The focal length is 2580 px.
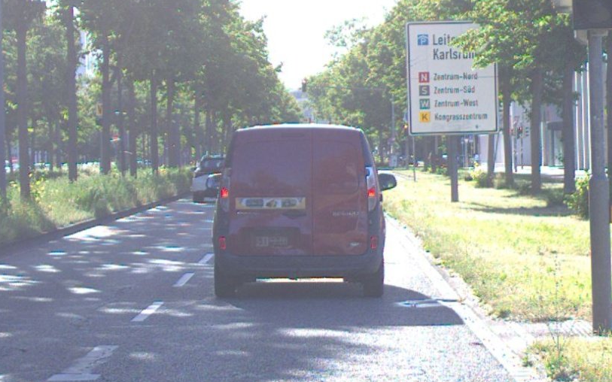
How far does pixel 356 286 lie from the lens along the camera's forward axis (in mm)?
25606

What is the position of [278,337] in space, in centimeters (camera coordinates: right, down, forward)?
(-24, 123, 2187)

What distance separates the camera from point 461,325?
2347cm

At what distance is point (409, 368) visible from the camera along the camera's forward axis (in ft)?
61.3

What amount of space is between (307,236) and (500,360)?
649 centimetres

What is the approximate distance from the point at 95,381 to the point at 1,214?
24539 mm

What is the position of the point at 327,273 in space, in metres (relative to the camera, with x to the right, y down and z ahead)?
(0.21, 0.80, 25.31)

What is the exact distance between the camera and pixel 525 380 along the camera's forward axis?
17.3 metres

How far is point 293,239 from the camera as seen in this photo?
25306 millimetres

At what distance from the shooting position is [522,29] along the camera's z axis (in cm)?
6123

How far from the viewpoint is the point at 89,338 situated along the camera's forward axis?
21.8m

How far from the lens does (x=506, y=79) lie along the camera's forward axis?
68095 mm

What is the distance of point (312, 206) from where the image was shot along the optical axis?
2540 centimetres

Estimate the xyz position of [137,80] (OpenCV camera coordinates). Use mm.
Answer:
(-4762, -3093, 72998)
